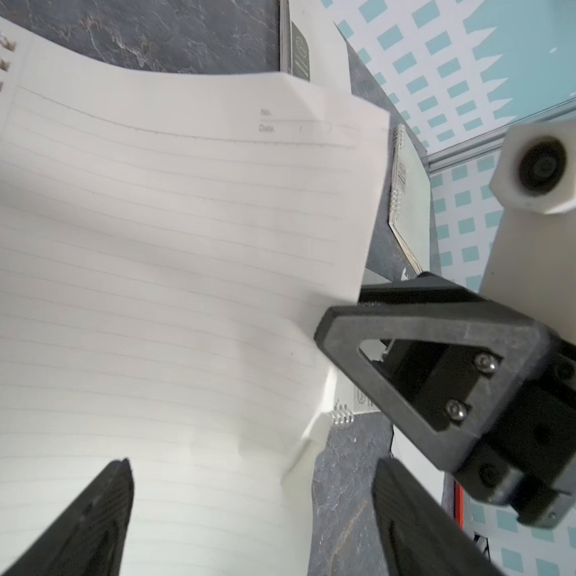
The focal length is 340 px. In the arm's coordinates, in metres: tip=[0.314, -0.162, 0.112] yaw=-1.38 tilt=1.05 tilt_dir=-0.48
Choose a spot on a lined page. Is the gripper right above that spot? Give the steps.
Lined page: pixel (139, 251)
Where the gripper would land: (96, 447)
Gap right in the image: about 0.010 m
Gap up in the image: about 0.093 m
Image right, in the arm's axes = (cos(yaw), sin(yaw)) = (cos(-1.38), sin(-1.38)) = (0.190, -0.982)
Image up, in the arm's axes = (-sin(yaw), cos(yaw)) = (0.982, 0.190)
Move = gap right * image right + gap up * image up = 0.010 * (0.190, -0.982) + 0.093 * (0.982, 0.190) = (0.093, 0.008) m
Goal = tip + move = (0.314, -0.162) + (0.093, 0.008) = (0.407, -0.154) m
Distance to move = sqrt(0.093^2 + 0.008^2) = 0.093 m
Lined up (within 0.02 m)? 0.093 >= 0.02, so no
